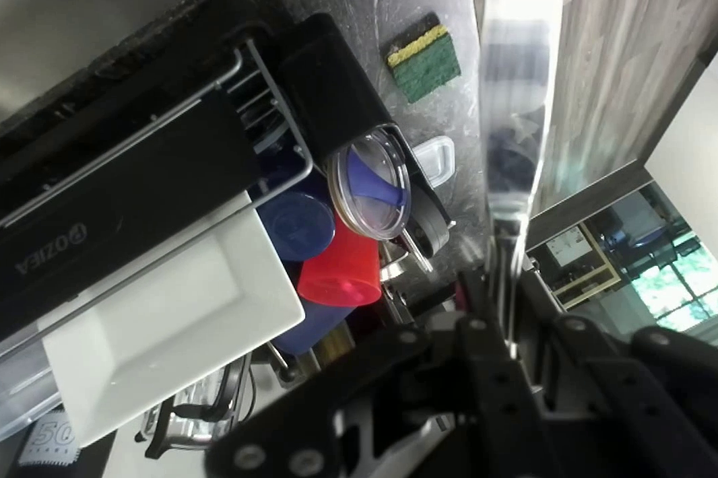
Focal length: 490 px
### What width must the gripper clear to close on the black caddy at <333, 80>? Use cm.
Probably around 5.7 centimeters.

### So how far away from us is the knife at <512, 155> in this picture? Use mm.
Maybe 149 millimeters.

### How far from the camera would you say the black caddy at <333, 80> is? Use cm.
About 34.8 centimeters from the camera.

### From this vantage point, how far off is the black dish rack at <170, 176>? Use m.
Roughly 0.349 meters from the viewpoint.

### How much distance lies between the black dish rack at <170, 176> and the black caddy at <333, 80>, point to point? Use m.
The distance is about 0.133 meters.

